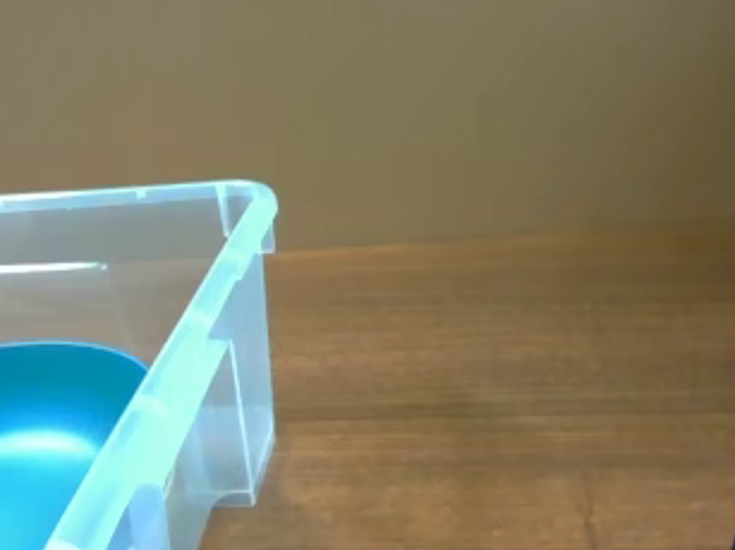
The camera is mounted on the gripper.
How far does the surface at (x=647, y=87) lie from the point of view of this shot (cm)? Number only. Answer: 57.8
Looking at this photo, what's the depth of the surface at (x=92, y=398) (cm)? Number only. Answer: 38.0
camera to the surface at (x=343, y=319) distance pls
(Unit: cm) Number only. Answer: 53.8
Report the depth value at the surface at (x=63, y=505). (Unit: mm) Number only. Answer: 346
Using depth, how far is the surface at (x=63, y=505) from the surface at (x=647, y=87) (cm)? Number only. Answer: 48.2
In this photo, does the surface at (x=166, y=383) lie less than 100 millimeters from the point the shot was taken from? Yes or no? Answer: No.
